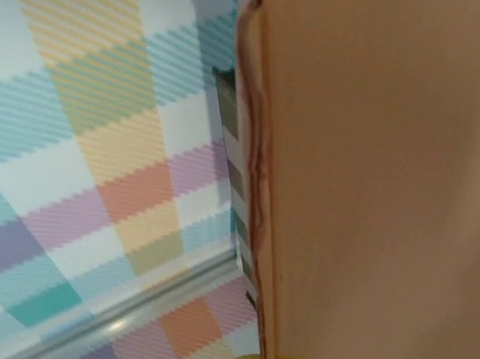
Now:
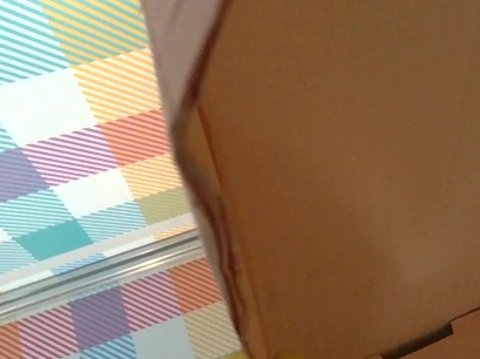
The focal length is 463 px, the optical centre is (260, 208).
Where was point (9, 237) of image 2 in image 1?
[1, 308]
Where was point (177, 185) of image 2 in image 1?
[166, 234]
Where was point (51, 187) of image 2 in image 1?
[46, 252]
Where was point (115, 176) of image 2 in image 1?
[109, 233]
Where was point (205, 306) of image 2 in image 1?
[201, 350]
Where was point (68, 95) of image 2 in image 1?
[71, 162]
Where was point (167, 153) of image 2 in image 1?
[158, 205]
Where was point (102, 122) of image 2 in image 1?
[101, 183]
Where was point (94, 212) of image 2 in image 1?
[86, 272]
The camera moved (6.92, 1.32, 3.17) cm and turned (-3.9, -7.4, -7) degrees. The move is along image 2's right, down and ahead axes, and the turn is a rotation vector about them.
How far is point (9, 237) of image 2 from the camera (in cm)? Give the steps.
Match in image 1: (1, 308)
Lens distortion: small
Without the rotation = (1, 308) rotated by (3.9, 7.4, 7) degrees = (69, 244)
Shift in x = 69 − 9 = 60 px
Pixels from centre = 69 − 260 = -191 px
Depth = (focal length × move right − pixels from centre × move ahead) / shift = (463 × 6.92 − (-191) × 3.17) / 60 = (3203.96 − (-605.47)) / 60 = 3809.43 / 60 = 63.5 cm
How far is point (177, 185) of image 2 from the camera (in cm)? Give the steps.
Match in image 1: (166, 234)
Lens distortion: small
Without the rotation = (166, 234) rotated by (3.9, 7.4, 7) degrees = (226, 194)
Shift in x = 226 − 177 = 49 px
Pixels from centre = 226 − 260 = -34 px
Depth = (focal length × move right − pixels from centre × move ahead) / shift = (463 × 6.92 − (-34) × 3.17) / 49 = (3203.96 − (-107.78)) / 49 = 3311.74 / 49 = 67.6 cm
